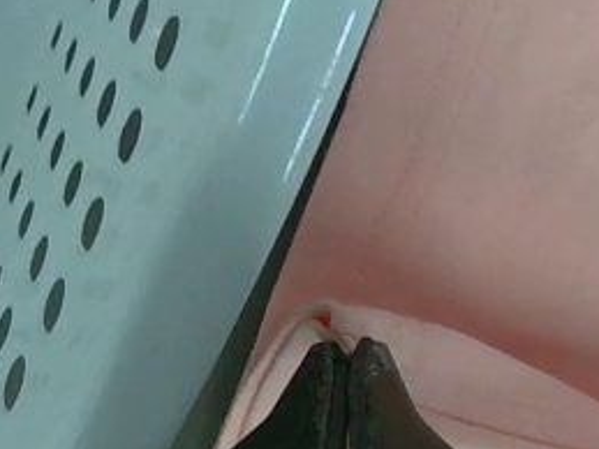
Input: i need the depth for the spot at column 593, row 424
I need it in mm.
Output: 215
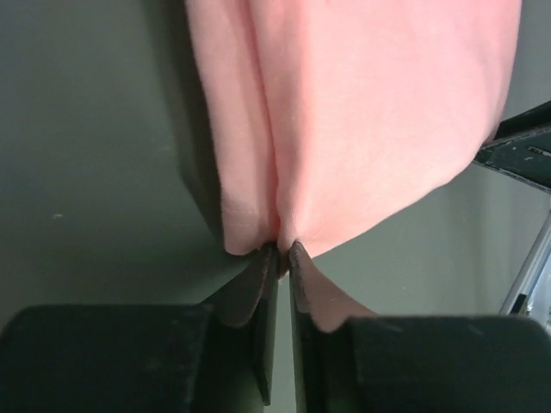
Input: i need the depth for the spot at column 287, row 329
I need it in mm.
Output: 173
